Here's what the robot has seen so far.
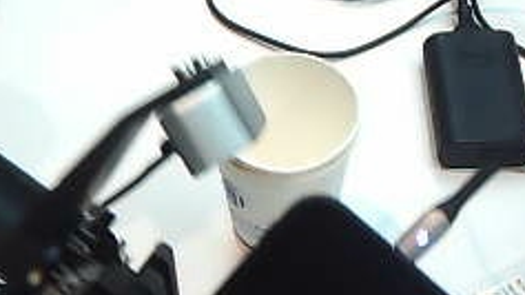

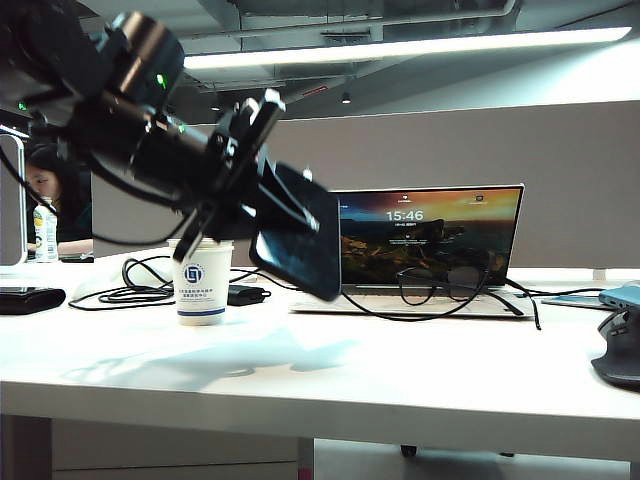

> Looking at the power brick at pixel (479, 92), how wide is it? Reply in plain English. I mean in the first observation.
Around 2in across.
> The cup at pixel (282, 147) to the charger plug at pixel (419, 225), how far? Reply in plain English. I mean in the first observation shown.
My estimate is 3in.
